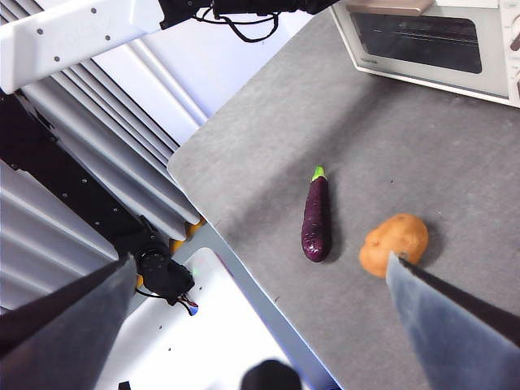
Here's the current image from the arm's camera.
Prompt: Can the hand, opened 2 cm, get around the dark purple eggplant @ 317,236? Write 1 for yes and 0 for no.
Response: 0

